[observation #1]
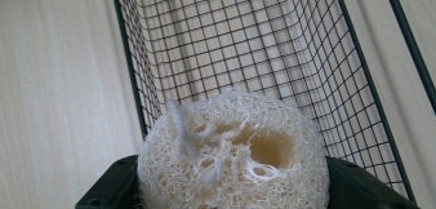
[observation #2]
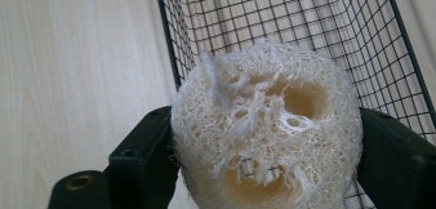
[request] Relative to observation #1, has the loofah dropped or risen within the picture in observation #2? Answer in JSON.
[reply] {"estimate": "risen"}
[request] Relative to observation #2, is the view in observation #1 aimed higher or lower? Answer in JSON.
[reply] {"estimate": "higher"}
